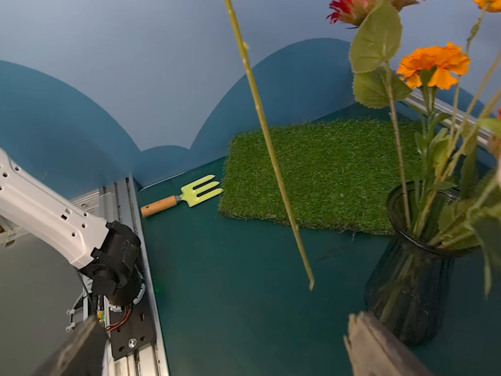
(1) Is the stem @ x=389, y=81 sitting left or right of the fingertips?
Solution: right
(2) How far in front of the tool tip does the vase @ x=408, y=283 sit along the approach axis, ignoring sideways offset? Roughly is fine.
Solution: 23 centimetres
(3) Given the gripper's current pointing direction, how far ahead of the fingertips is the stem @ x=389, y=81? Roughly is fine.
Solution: 31 centimetres
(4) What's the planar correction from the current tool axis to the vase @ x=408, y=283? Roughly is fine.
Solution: right by 24 centimetres; down by 21 centimetres
